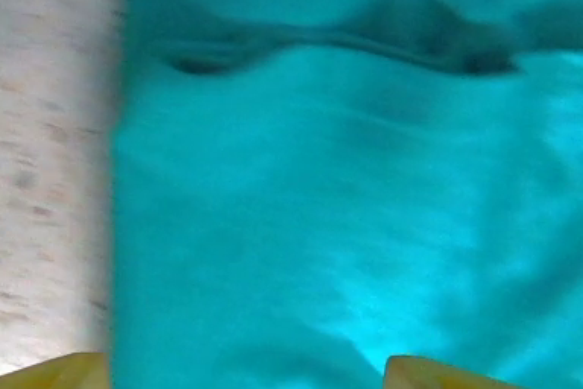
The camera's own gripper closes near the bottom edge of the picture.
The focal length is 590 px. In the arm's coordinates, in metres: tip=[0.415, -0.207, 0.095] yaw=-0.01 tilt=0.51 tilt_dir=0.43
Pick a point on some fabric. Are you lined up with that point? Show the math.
Fabric: at (386, 32)
Going straight down, the gripper lands at: (118, 232)
Gap right in the picture ≈ 0.078 m
Gap up in the picture ≈ 0.052 m
Picture right, in the arm's axes = (cos(yaw), sin(yaw)) = (cos(-0.01), sin(-0.01)) = (1.000, -0.010)
Picture up, in the arm's axes = (-sin(yaw), cos(yaw)) = (0.010, 1.000)
Move = gap right · picture right + gap up · picture up = 0.078 · (1.000, -0.010) + 0.052 · (0.010, 1.000) = (0.079, 0.051) m
Target = tip + move = (0.415, -0.207) + (0.079, 0.051) = (0.494, -0.156) m
Distance to move = √(0.079² + 0.051²) = 0.094 m
Lined up (within 0.02 m)? 0.094 ≥ 0.02, so no
